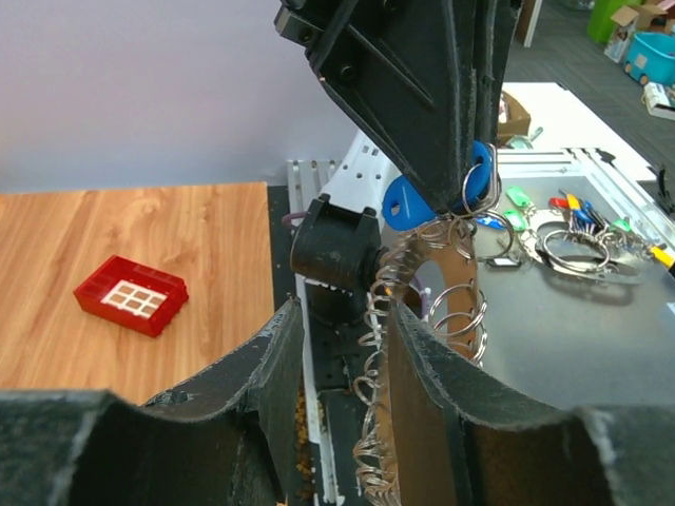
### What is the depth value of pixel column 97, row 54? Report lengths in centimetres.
Approximately 60.1 centimetres.

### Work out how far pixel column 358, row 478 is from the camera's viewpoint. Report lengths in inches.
Depth: 15.6 inches.

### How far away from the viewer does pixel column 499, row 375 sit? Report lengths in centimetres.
47.8 centimetres, roughly.

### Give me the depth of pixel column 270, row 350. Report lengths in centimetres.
Estimated at 9.9 centimetres.

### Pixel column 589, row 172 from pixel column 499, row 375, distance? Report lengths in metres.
Close to 0.483 metres.

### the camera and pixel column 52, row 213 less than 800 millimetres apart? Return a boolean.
true

